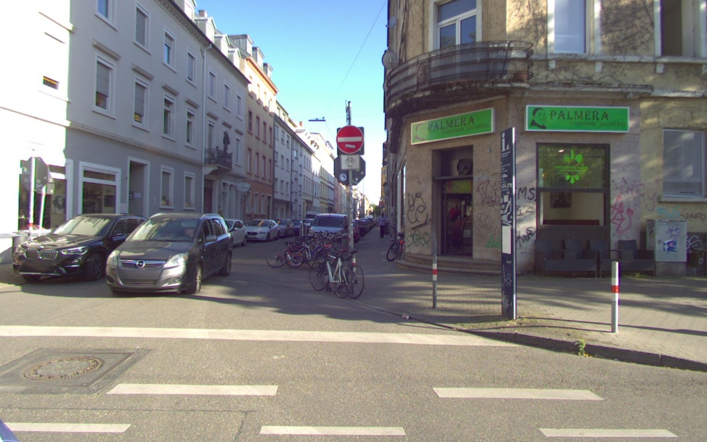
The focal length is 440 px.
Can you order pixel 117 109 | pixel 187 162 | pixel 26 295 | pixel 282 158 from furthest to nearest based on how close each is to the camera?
1. pixel 282 158
2. pixel 187 162
3. pixel 117 109
4. pixel 26 295

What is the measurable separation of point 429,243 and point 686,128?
22.4 ft

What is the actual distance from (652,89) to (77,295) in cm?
1357

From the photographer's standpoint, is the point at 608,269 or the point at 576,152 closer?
the point at 608,269

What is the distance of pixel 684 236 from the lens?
1053cm

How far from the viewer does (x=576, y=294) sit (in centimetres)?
875

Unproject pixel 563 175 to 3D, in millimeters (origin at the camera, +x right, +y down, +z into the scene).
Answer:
(5096, -1074, 10836)

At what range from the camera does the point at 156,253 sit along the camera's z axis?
27.1 feet

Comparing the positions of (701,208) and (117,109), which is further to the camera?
(117,109)

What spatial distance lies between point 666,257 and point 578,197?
273 centimetres

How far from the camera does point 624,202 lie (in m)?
10.8

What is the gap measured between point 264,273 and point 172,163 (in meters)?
12.3

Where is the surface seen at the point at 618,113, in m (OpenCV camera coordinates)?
(6.31, -2.50, 10.61)

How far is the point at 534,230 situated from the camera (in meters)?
10.6

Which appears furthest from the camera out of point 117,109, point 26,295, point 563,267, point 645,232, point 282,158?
point 282,158

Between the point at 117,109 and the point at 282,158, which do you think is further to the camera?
the point at 282,158

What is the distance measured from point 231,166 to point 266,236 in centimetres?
520

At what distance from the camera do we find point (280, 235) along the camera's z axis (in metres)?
31.1

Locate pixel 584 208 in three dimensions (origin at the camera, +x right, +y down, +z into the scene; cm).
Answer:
(633, -35, 1228)

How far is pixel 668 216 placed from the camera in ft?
36.0

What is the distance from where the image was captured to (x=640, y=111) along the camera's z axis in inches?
426

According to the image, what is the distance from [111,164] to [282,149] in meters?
30.5

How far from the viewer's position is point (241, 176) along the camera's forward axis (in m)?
32.5
